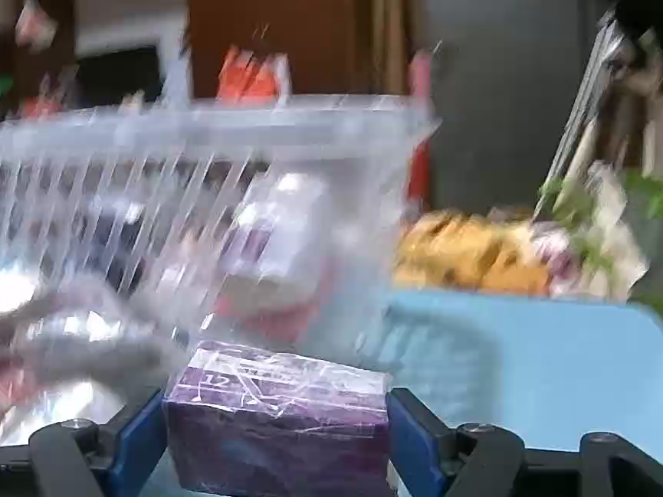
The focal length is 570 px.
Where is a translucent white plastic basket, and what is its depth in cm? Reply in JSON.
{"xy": [42, 194], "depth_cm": 27.5}
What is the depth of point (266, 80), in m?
2.46
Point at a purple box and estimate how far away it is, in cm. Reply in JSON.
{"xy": [264, 425], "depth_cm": 12.3}
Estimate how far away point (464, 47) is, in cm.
245.7
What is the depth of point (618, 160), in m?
1.42
